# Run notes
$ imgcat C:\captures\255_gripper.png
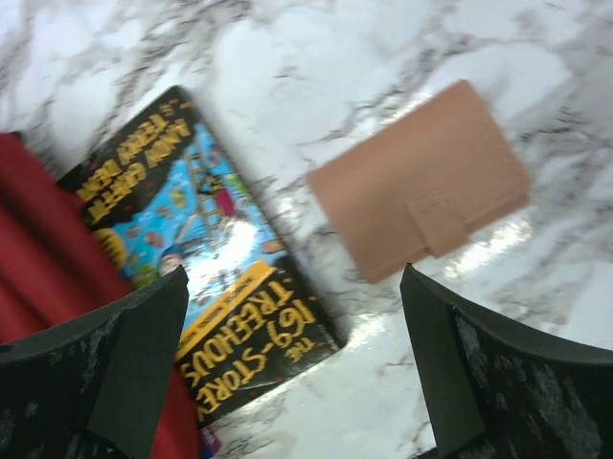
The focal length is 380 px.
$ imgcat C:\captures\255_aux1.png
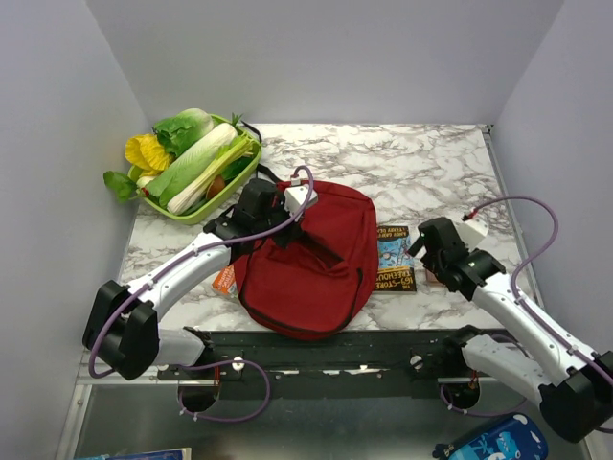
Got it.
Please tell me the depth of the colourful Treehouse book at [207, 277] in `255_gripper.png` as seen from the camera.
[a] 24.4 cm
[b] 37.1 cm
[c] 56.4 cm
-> a
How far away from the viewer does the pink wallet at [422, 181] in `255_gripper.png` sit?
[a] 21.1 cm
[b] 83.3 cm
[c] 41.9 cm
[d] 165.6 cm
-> a
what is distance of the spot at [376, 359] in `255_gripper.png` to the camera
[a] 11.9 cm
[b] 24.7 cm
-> b
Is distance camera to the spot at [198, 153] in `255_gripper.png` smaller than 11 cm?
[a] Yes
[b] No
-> b
